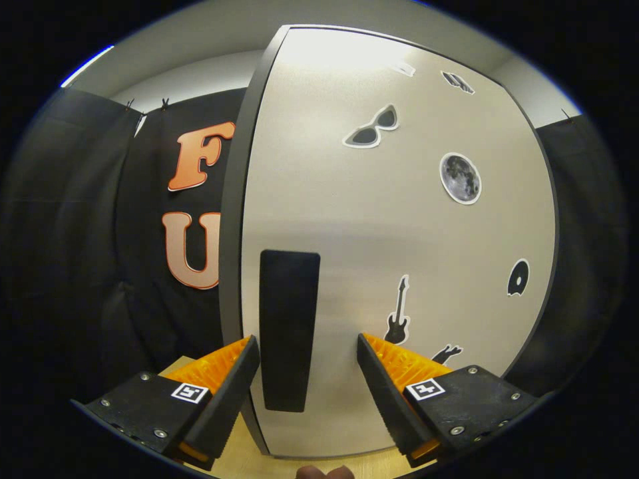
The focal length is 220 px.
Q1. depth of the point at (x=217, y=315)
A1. 62.3 centimeters

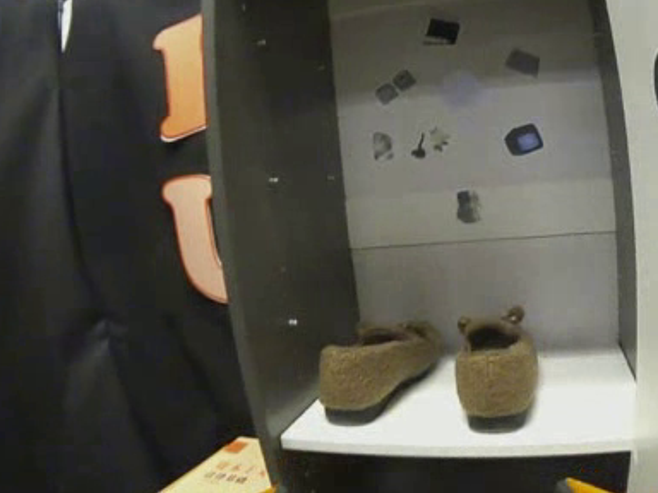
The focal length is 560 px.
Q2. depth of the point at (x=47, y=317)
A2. 112.2 centimeters

